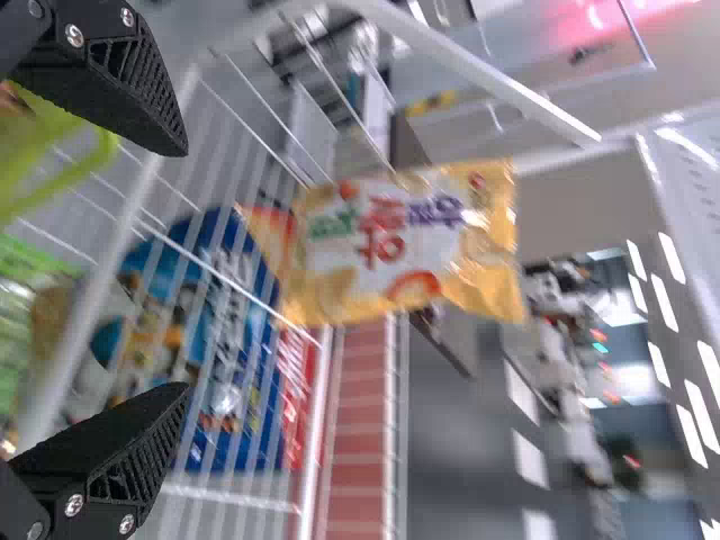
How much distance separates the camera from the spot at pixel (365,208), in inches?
~18 inches.
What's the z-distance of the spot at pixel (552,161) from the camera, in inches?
~18 inches.
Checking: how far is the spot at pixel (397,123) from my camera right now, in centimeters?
~151 centimeters.
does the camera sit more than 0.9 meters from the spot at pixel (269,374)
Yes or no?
No.
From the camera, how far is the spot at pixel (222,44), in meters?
~0.39 meters.
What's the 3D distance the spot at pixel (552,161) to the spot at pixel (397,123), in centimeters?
~111 centimeters.
